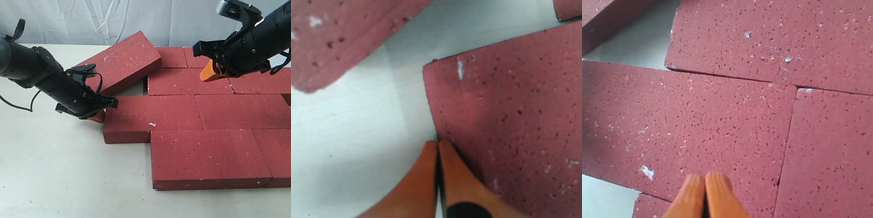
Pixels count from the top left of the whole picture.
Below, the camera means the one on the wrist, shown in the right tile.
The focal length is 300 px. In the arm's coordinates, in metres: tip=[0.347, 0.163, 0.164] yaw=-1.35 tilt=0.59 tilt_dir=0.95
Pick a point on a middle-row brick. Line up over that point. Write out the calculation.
Middle-row brick: at (672, 122)
Spot straight below the gripper: (771, 168)
Error right in the image: about -0.092 m
Error up in the image: about 0.037 m
Image right, in the arm's axes = (cos(yaw), sin(yaw)) = (cos(-1.35), sin(-1.35)) = (0.219, -0.976)
Image up, in the arm's axes = (-sin(yaw), cos(yaw)) = (0.976, 0.219)
Move = error right * image right + error up * image up = -0.092 * (0.219, -0.976) + 0.037 * (0.976, 0.219) = (0.016, 0.098) m
Target = tip + move = (0.347, 0.163) + (0.016, 0.098) = (0.363, 0.261) m
Length of the move = sqrt(0.016^2 + 0.098^2) = 0.099 m
Lined up to begin with (within 0.02 m)? 0.099 >= 0.02, so no
